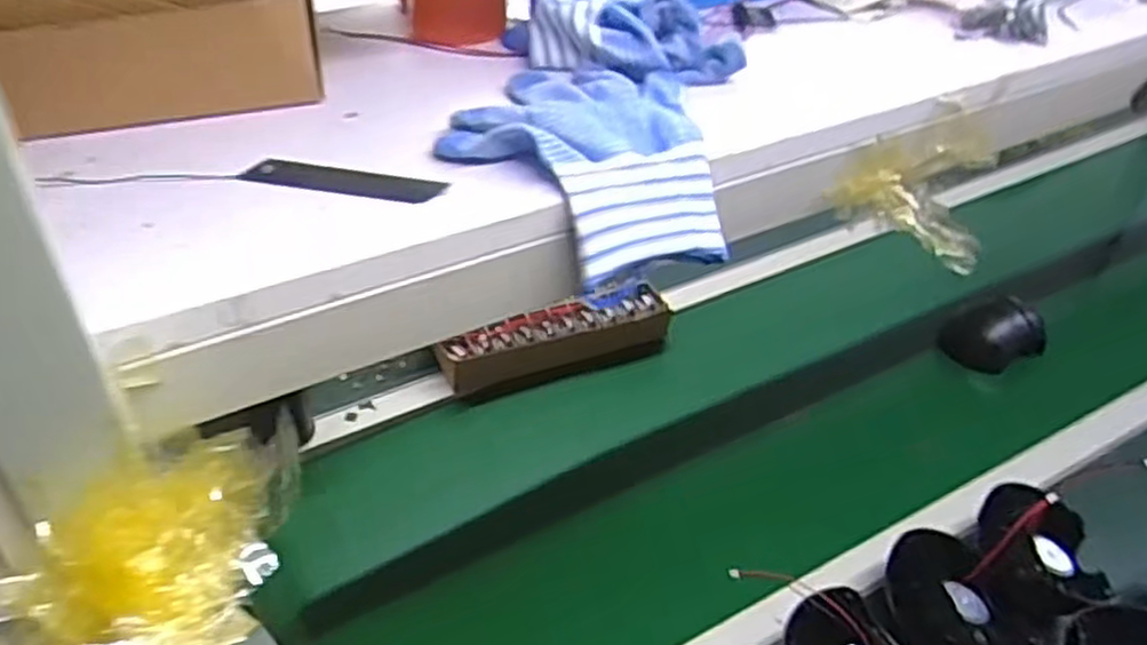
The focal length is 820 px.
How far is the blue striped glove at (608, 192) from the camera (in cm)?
42.8
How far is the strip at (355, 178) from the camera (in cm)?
39.3
